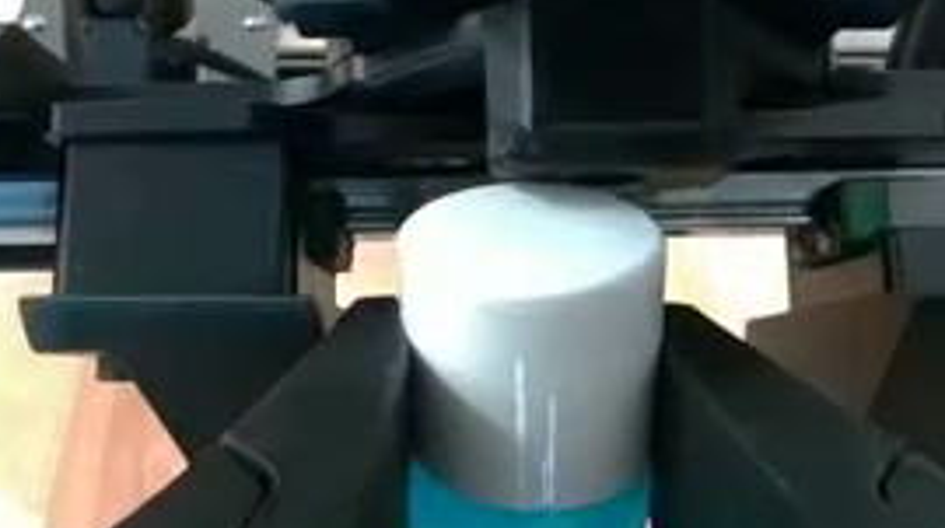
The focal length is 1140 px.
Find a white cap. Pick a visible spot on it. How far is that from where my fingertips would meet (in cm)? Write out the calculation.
Where the fingertips would meet: at (532, 375), depth ≈ 11.0 cm
White cap: at (533, 260), depth ≈ 8.9 cm
Ahead = object depth - fingertip depth = 8.9 - 11.0 = -2.1 cm
Right of the fingertips ≈ -0.2 cm
Down from the fingertips ≈ -1.3 cm
Distance = √(ahead² + right² + down²) = √((-2.1)² + (-0.2)² + (-1.3)²) = 2.5 cm
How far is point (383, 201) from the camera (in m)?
0.130
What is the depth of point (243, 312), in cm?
11.0
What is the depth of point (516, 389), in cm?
8.7
